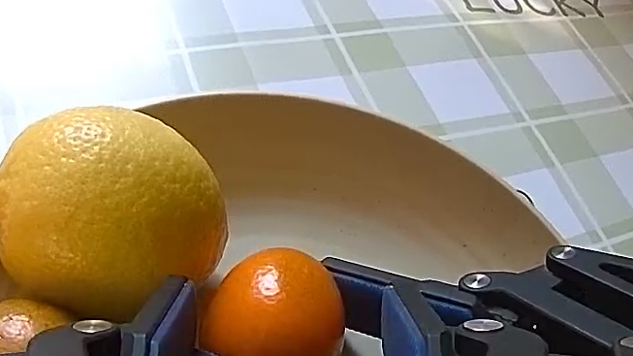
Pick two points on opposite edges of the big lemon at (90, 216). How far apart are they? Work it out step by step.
True span ≈ 5.8 cm
Opposite edges: (1, 263), (204, 157)
Span in the image = √((204 − 1)² + (263 − 157)²) = 229 px
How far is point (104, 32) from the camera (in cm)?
28.0
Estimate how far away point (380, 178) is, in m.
0.235
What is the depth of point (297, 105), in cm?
23.4
